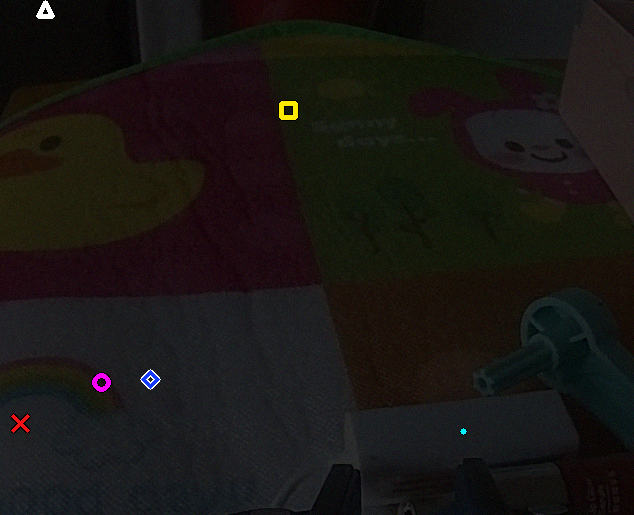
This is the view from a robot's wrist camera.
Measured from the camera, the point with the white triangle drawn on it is 40.0 inches away.
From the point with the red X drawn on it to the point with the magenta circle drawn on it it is 1.1 inches.
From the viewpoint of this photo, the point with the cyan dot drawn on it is 6.9 inches away.
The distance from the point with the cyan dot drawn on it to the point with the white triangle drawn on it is 41.0 inches.
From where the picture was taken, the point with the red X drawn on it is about 7.6 inches away.
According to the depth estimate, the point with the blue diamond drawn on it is 8.3 inches from the camera.
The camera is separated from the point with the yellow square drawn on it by 14.0 inches.
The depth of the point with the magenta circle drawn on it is 8.2 inches.
